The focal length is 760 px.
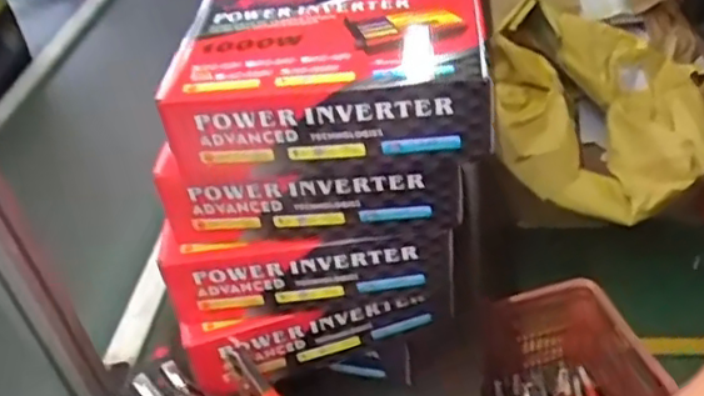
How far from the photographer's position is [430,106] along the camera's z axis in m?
0.581

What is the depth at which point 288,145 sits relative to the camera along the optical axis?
0.617 metres

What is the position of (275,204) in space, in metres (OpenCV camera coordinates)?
(-0.067, 0.005, 0.668)

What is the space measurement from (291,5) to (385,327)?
0.327m

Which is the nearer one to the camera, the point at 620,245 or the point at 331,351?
the point at 331,351

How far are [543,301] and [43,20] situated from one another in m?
1.662

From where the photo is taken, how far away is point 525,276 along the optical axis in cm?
188.8

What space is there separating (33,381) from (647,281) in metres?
1.374

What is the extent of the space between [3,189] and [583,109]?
1.605 m

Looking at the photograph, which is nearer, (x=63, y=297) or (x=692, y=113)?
(x=63, y=297)

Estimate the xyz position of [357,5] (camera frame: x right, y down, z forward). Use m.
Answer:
(0.005, -0.176, 0.692)

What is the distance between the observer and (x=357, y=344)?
76.1 cm

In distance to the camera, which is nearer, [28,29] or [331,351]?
[331,351]

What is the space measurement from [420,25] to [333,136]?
13.0 centimetres

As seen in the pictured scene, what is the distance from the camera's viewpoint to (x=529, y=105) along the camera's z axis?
184.3 cm

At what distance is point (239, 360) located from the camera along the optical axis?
70.3cm

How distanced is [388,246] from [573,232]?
1313mm

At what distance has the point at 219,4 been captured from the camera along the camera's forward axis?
2.464ft

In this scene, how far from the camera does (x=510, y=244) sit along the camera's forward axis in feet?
6.309

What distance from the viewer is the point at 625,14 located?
210.7 centimetres

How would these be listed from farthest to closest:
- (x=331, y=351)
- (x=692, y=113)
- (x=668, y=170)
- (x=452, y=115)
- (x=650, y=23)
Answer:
(x=650, y=23), (x=692, y=113), (x=668, y=170), (x=331, y=351), (x=452, y=115)

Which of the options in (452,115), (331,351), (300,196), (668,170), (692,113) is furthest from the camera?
(692,113)

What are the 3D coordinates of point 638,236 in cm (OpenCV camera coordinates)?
(71.4, 9.7, 187.8)
